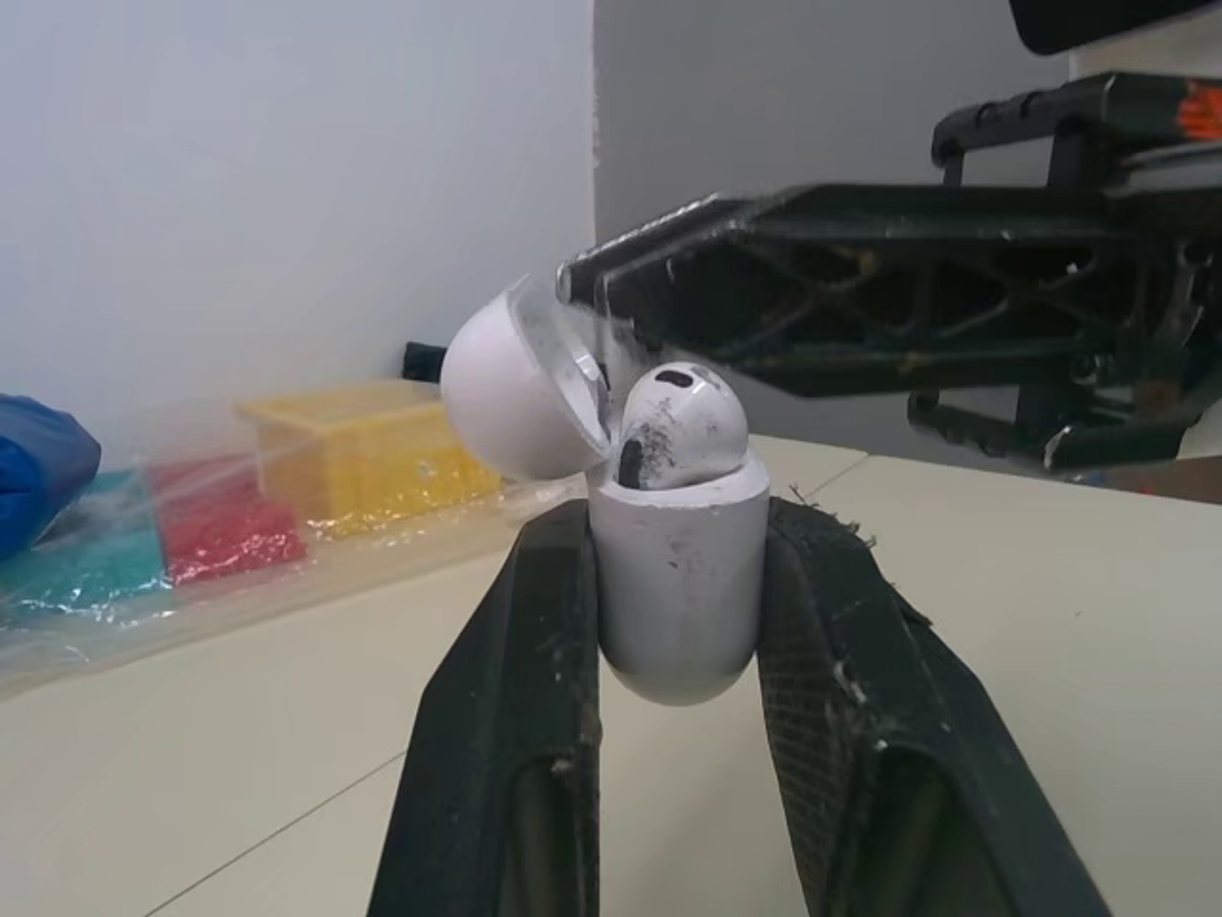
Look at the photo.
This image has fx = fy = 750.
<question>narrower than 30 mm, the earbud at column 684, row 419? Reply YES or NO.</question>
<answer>YES.</answer>
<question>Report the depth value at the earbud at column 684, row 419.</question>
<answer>Approx. 75 mm.</answer>
